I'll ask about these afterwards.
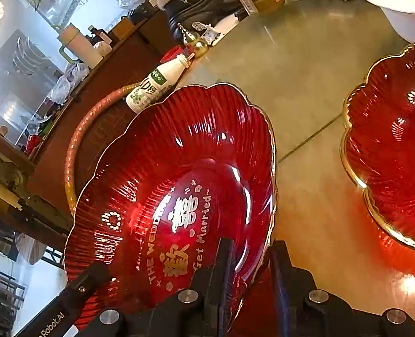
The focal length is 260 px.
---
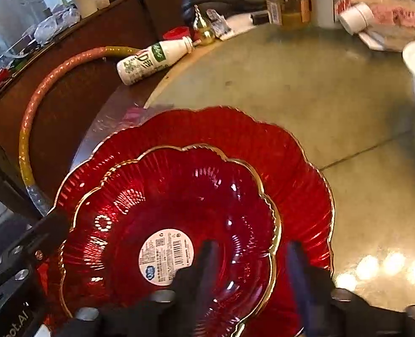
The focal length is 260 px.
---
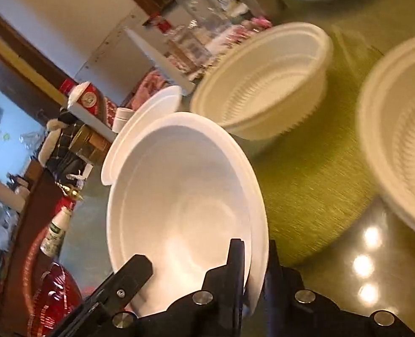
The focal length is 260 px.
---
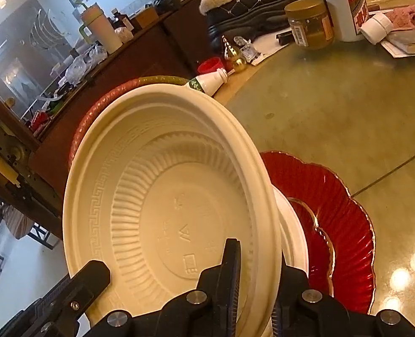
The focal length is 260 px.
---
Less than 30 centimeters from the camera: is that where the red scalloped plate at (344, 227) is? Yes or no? Yes.
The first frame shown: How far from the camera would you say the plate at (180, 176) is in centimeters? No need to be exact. ~22 centimeters.
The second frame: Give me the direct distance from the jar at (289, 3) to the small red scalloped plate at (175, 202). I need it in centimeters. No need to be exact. ~35 centimeters.
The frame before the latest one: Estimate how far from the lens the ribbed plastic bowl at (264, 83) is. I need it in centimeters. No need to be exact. ~28 centimeters.
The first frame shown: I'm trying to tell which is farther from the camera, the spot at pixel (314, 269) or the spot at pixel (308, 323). The spot at pixel (314, 269).
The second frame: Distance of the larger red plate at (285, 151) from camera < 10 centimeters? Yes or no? No.
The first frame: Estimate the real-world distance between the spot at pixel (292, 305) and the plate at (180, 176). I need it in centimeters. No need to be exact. ~16 centimeters.
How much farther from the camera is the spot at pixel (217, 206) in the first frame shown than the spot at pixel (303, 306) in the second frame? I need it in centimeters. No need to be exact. 10 centimeters.
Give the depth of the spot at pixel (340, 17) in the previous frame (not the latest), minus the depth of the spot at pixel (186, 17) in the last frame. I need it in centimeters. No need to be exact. -94 centimeters.
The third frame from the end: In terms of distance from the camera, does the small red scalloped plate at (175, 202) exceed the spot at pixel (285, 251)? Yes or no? Yes.
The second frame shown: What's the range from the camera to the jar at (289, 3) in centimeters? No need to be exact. ~34 centimeters.
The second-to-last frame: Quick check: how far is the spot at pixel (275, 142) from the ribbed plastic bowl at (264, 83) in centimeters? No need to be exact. ~9 centimeters.
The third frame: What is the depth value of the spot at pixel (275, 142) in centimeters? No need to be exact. ~24 centimeters.
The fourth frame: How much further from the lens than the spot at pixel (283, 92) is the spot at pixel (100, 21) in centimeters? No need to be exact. ~60 centimeters.
